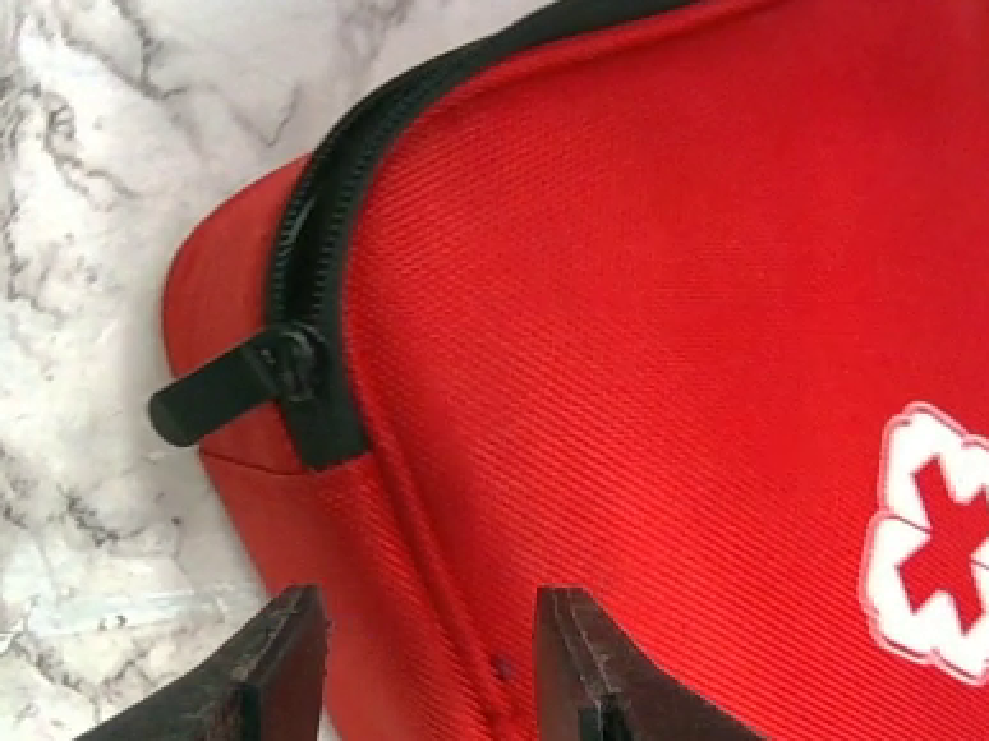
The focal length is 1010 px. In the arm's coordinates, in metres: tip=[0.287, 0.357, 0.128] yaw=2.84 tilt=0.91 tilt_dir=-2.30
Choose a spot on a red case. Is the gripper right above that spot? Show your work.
Red case: at (711, 297)
Where the gripper would land: (376, 582)
Gap right in the picture ≈ 0.066 m
Gap up in the picture ≈ 0.049 m
Picture right, in the arm's axes = (cos(yaw), sin(yaw)) = (cos(2.84), sin(2.84)) = (-0.955, 0.297)
Picture up, in the arm's axes = (-sin(yaw), cos(yaw)) = (-0.297, -0.955)
Move = gap right × picture right + gap up × picture up = 0.066 × (-0.955, 0.297) + 0.049 × (-0.297, -0.955) = (-0.078, -0.027) m
New position = tip + move = (0.287, 0.357) + (-0.078, -0.027) = (0.209, 0.330) m
Length of the move = √((-0.078)² + (-0.027)²) = 0.083 m
Lined up (within 0.02 m)? 0.083 ≥ 0.02, so no
